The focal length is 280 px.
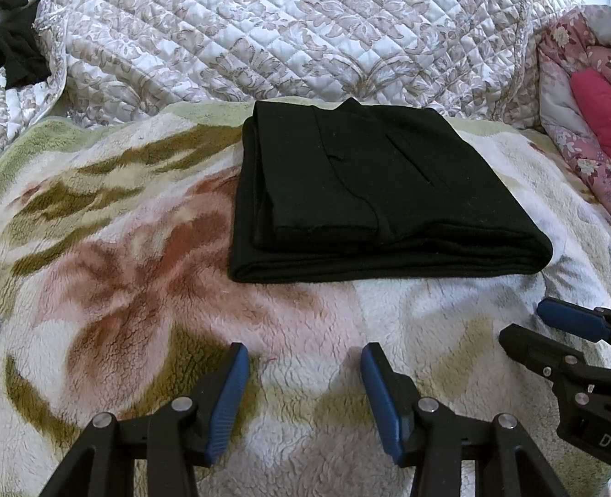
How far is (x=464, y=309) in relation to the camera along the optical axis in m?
0.136

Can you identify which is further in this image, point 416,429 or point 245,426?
point 245,426

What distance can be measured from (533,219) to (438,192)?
132mm

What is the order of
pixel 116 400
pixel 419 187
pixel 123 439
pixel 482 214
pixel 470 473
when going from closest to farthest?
1. pixel 123 439
2. pixel 470 473
3. pixel 116 400
4. pixel 482 214
5. pixel 419 187

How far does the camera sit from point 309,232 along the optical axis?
0.421 ft

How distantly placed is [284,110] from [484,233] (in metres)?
0.179

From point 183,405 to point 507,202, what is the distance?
229 mm

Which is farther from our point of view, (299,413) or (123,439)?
(299,413)

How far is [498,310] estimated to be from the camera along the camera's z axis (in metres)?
0.135

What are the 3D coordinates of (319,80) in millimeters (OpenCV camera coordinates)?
(20, -237, 345)

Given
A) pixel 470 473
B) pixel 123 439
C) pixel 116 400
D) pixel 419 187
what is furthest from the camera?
pixel 419 187

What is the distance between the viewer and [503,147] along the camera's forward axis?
0.996 ft

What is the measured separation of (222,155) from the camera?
0.820ft

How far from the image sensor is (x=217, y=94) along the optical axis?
0.346 m

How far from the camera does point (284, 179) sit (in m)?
0.161

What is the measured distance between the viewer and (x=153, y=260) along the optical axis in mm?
161

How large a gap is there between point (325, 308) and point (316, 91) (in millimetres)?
335

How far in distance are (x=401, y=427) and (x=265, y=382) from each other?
0.062 metres

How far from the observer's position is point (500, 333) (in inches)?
4.81

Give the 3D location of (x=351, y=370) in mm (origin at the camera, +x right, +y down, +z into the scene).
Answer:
(20, 52, 113)

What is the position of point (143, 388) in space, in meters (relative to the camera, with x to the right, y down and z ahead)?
(-0.078, 0.065, 0.105)

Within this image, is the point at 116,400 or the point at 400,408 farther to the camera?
the point at 116,400
